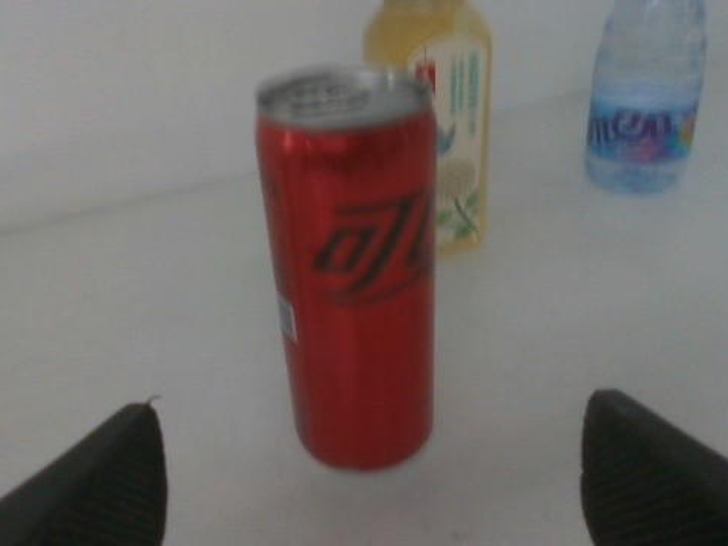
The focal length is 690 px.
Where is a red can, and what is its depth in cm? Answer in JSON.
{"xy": [345, 119], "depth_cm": 19.0}
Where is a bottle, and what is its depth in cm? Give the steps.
Location: (648, 69)
Opposite edges: (593, 88), (697, 100)
Size in pixels = √((697 − 593)² + (100 − 88)²) = 105 px
Real size ≈ 6.1 cm
Depth = focal length × real size ÷ size in pixels = 690 × 6.1 ÷ 105 = 40.1 cm
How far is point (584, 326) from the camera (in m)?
0.34
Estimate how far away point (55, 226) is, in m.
0.48
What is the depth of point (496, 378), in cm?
31.2
